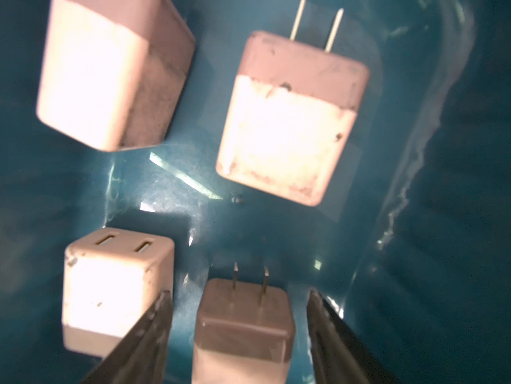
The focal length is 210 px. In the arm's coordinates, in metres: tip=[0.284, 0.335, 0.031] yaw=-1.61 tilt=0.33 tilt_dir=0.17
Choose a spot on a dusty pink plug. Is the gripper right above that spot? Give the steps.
Dusty pink plug: pixel (243, 318)
Where the gripper would land: (243, 311)
Offset right in the picture ≈ 0.001 m
Offset up in the picture ≈ 0.003 m
Picture right, in the arm's axes = (cos(yaw), sin(yaw)) = (cos(-1.61), sin(-1.61)) = (-0.039, -0.999)
Picture up, in the arm's axes = (-sin(yaw), cos(yaw)) = (0.999, -0.039)
Move = offset right · picture right + offset up · picture up = 0.001 · (-0.039, -0.999) + 0.003 · (0.999, -0.039) = (0.003, -0.001) m
Target = tip + move = (0.284, 0.335) + (0.003, -0.001) = (0.287, 0.334) m
Length of the move = √(0.003² + (-0.001)²) = 0.003 m
Lined up (within 0.02 m)? 0.003 < 0.02, so yes
